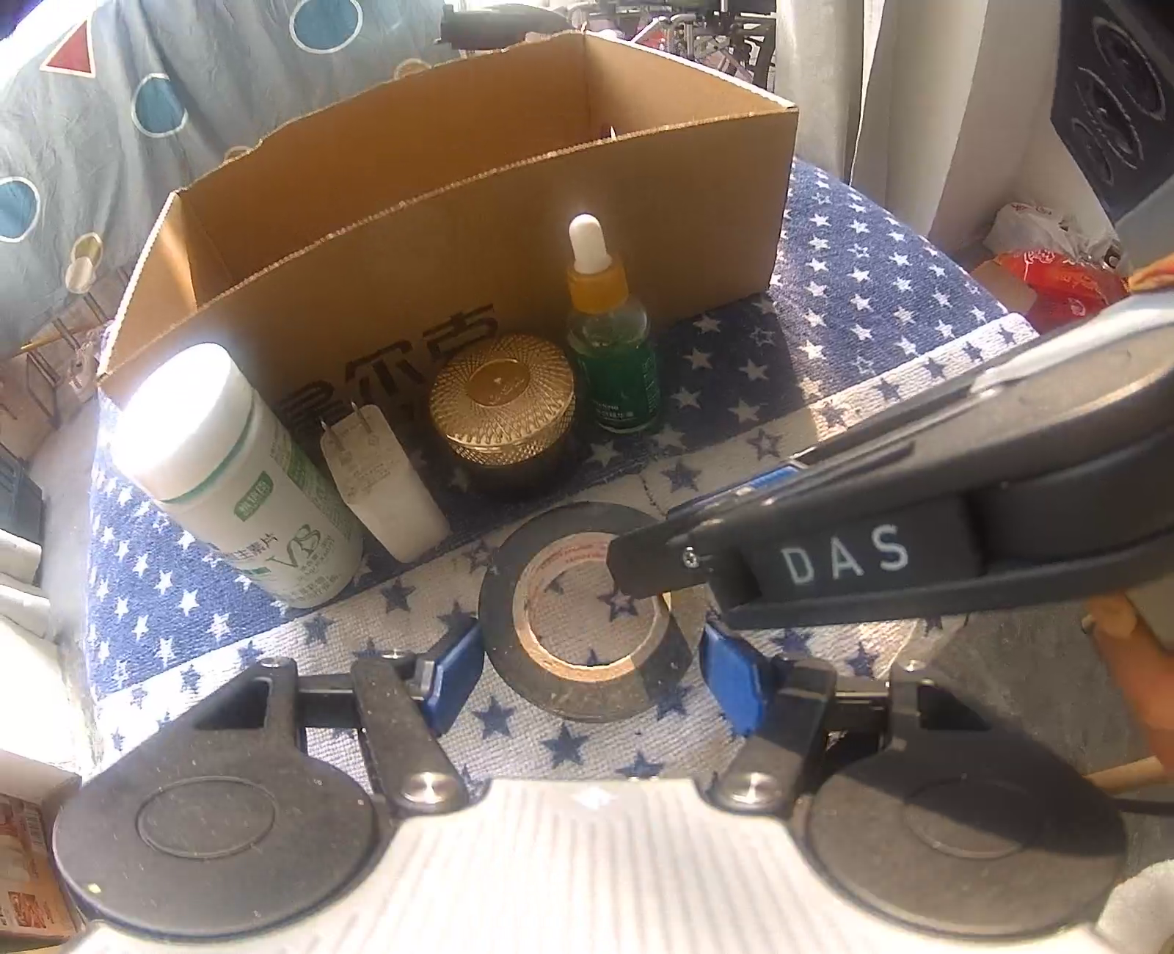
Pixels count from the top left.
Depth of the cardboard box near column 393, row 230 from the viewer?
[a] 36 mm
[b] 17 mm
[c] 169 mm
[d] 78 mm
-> [c] 169 mm
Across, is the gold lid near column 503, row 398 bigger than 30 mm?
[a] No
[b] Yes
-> [b] Yes
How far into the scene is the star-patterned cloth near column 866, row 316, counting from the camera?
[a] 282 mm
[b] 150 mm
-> [a] 282 mm
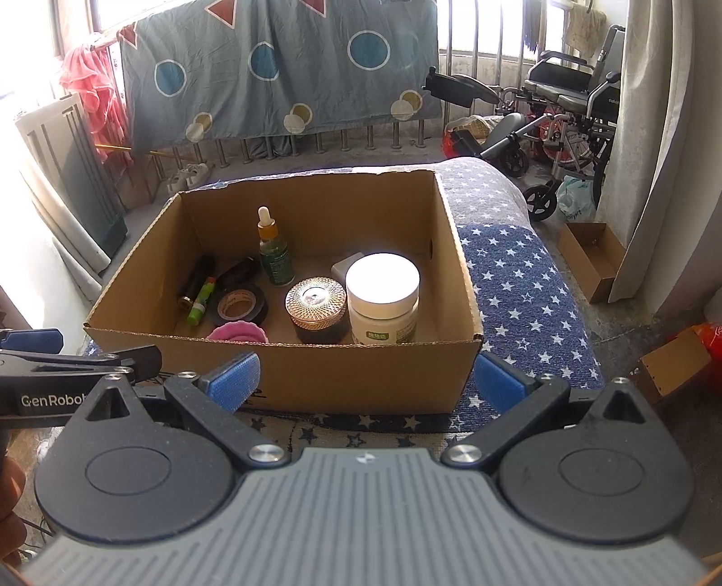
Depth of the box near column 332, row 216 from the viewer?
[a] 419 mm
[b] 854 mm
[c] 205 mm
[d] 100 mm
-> [a] 419 mm
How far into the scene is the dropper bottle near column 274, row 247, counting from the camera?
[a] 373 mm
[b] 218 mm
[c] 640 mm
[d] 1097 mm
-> [a] 373 mm
